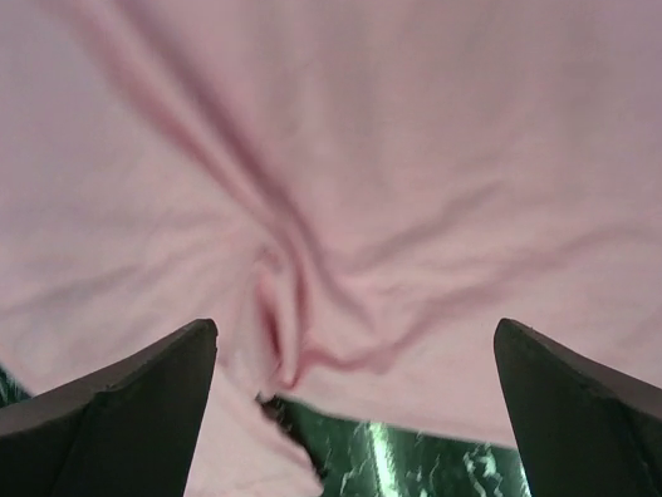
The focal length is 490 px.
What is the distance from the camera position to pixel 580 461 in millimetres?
89

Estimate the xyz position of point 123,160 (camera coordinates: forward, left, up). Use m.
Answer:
(0.301, 0.123, 0.052)

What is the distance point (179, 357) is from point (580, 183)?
0.200 meters

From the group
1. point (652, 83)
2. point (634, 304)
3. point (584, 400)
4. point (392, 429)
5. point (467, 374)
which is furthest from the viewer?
point (392, 429)

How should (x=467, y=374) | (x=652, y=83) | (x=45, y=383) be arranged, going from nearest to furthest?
(x=652, y=83)
(x=467, y=374)
(x=45, y=383)

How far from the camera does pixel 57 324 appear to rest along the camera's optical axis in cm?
37.0

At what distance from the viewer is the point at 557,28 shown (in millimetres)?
212

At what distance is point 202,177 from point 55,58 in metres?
0.106

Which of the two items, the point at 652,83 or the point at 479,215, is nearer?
the point at 652,83

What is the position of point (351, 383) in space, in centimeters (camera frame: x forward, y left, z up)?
(31.4, -1.3, -8.7)

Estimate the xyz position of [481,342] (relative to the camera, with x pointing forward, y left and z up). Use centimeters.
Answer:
(27.6, -8.6, -5.4)

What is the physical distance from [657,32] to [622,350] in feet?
0.516

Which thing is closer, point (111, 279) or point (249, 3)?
point (249, 3)

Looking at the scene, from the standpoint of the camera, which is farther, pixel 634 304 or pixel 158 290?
pixel 158 290

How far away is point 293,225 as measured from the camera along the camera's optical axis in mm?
284

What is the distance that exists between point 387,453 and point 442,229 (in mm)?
166

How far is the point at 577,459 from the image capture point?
0.297 ft

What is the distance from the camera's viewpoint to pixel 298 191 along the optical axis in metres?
0.276

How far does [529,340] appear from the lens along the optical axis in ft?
0.389

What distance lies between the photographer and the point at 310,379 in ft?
1.057

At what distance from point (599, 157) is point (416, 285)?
11.3cm

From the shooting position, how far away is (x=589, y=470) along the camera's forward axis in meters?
0.085

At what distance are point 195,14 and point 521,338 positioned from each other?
8.95 inches
